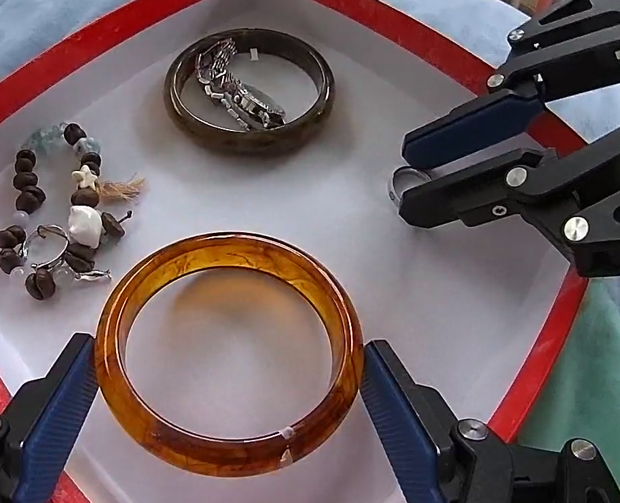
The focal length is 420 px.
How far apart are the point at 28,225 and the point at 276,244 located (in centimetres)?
9.3

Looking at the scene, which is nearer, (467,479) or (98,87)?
(467,479)

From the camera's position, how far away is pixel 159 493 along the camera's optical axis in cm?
9.6

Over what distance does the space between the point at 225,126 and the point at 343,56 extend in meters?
0.079

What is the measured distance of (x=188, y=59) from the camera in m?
0.169

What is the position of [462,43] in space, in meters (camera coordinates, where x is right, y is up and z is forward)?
(0.096, 0.119, 0.216)

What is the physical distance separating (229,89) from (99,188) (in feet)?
0.228

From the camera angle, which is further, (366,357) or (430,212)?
(430,212)

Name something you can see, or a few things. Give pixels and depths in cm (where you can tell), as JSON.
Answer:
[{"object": "amber bangle", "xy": [113, 368]}, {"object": "dark green bangle", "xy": [320, 110]}, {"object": "bead bracelet", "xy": [31, 191]}, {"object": "silver watch", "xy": [248, 96], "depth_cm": 16.6}, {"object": "silver ring", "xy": [397, 179]}]

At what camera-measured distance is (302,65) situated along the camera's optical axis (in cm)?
18.3

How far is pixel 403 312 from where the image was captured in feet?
0.447

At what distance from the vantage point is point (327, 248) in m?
0.144

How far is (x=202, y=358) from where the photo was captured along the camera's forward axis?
0.392 feet

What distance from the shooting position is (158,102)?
16.6 cm

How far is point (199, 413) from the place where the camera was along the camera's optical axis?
0.111m

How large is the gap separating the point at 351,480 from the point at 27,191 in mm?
151

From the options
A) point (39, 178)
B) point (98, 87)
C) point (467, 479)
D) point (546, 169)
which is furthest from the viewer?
point (98, 87)

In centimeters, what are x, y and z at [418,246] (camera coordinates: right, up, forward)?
(4.0, 0.1, 14.9)
